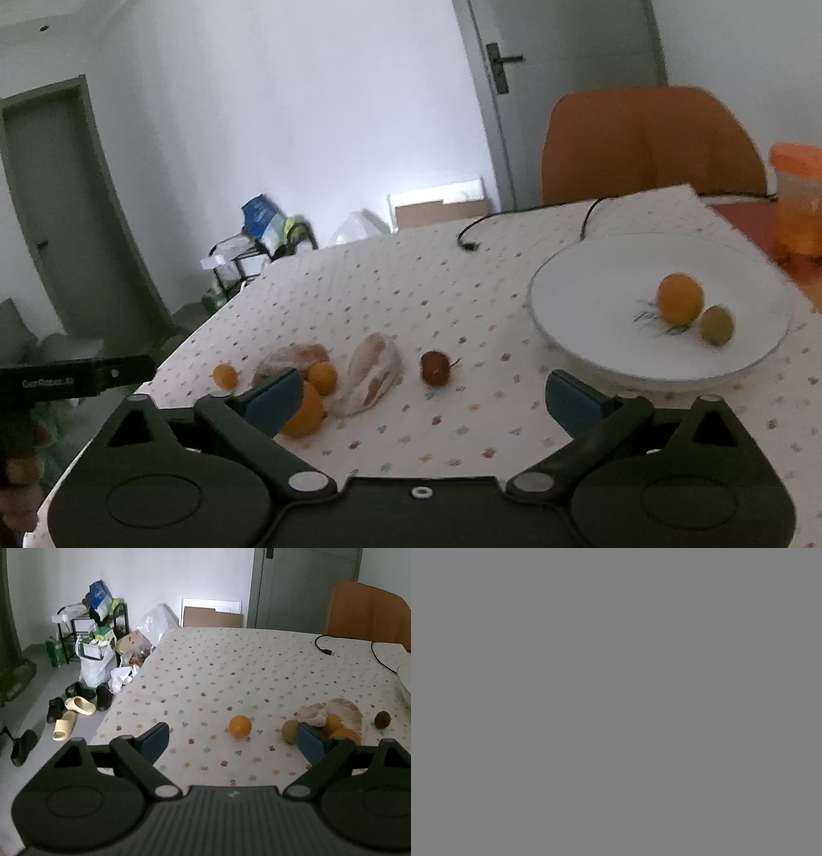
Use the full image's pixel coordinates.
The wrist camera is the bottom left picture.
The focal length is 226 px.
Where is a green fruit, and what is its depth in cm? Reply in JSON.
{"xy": [289, 731], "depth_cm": 23.5}
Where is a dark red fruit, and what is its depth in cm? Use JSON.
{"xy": [382, 720], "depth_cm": 25.9}
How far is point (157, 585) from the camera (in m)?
1.570
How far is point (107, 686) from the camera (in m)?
1.378
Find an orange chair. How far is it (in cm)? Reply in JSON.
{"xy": [371, 612], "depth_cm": 73.4}
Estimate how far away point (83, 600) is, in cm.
143.9
